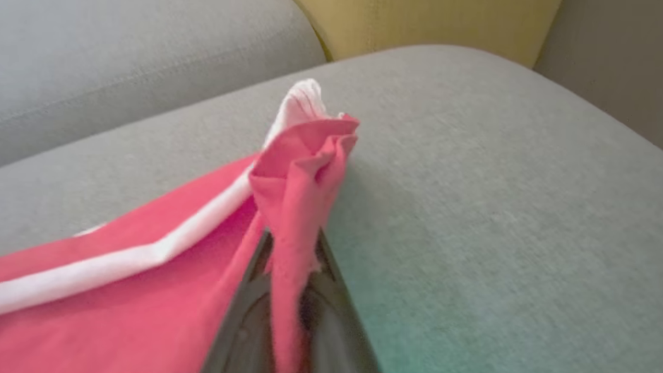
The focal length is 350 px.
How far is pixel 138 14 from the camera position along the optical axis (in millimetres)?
400

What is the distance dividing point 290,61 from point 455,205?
312mm

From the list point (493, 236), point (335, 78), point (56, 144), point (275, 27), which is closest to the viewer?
point (493, 236)

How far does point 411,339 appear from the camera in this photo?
0.456 ft

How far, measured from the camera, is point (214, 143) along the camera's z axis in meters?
0.22

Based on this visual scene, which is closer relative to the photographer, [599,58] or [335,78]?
[335,78]

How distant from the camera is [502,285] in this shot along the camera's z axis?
0.15 meters

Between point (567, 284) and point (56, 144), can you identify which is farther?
point (56, 144)

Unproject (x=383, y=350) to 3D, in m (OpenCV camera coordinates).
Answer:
(0.020, 0.063, 0.136)

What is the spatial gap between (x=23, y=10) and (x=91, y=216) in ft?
1.47

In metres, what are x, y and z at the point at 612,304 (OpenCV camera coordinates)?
(0.115, 0.048, 0.152)

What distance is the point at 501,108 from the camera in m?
0.25

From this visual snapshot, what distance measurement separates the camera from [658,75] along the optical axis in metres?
0.45

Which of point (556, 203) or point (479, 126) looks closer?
point (556, 203)

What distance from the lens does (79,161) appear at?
213mm

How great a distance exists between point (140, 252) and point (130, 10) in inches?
15.45

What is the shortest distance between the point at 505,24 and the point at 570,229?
0.38 metres

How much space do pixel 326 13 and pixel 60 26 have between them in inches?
12.84

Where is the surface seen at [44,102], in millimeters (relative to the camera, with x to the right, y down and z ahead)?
(-303, -90, 336)

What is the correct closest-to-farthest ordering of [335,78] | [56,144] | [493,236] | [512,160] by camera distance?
[493,236] < [512,160] < [335,78] < [56,144]

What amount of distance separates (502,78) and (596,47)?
0.32 m

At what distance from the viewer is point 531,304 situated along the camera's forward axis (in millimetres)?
150

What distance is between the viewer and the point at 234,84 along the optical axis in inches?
15.69
